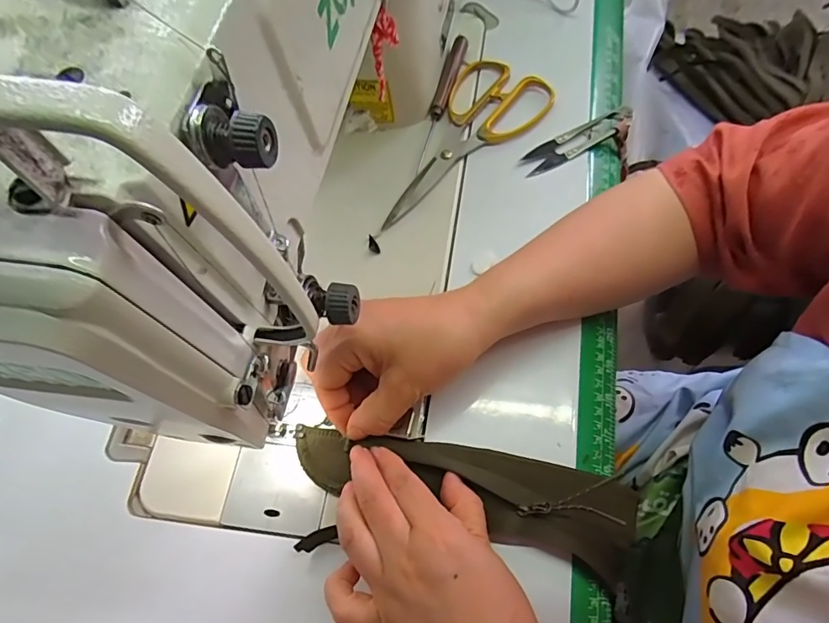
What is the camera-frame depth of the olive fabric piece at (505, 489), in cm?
29.8
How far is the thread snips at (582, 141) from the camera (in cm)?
39.5
